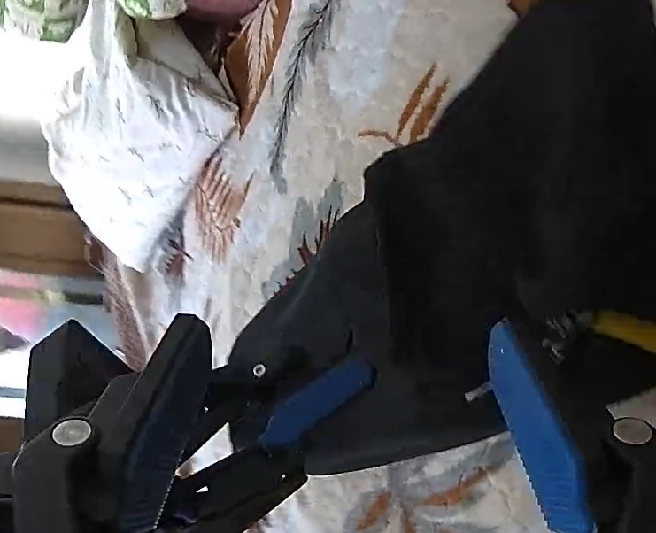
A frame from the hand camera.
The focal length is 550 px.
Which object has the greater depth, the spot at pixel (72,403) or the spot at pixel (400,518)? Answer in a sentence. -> It would be the spot at pixel (400,518).
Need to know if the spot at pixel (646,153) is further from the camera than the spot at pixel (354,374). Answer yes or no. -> No
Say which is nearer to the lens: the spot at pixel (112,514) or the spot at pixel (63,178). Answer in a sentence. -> The spot at pixel (112,514) is closer to the camera.
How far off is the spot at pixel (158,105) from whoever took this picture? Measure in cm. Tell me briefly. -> About 54.8 centimeters.
